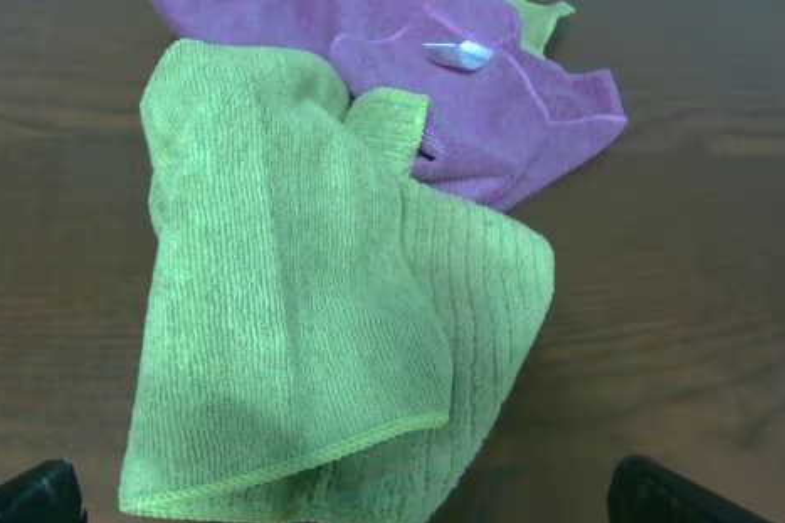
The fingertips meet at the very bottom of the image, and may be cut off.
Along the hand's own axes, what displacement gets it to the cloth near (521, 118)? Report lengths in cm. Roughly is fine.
10 cm to the right, 4 cm up and 23 cm forward
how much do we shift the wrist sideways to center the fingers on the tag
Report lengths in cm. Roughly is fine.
7 cm to the right
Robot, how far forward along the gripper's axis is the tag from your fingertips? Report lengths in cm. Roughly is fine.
~25 cm
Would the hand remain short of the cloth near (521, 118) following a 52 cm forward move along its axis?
Nope
